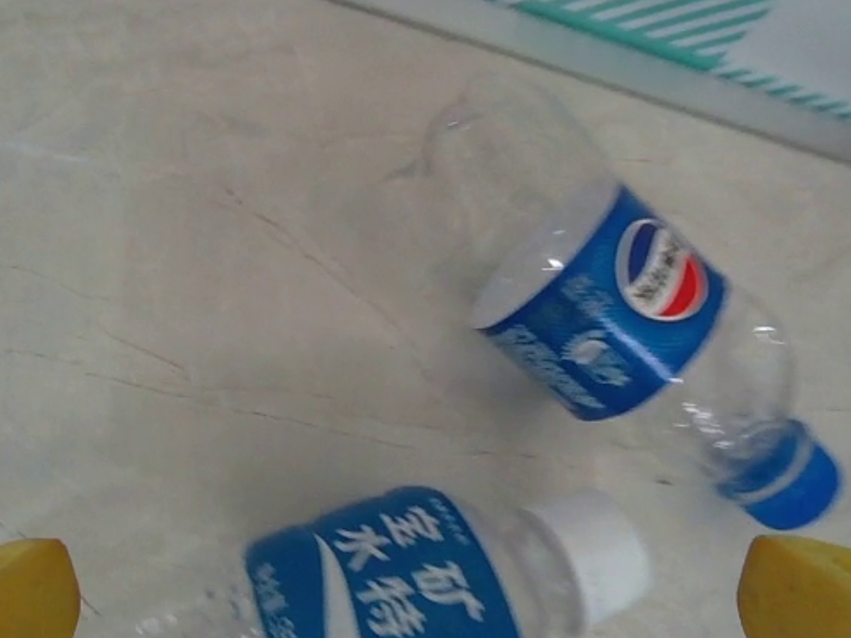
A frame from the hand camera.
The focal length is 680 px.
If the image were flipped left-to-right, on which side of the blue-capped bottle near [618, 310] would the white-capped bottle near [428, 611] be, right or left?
Right.
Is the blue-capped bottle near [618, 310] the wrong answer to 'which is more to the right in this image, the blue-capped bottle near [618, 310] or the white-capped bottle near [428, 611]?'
No.
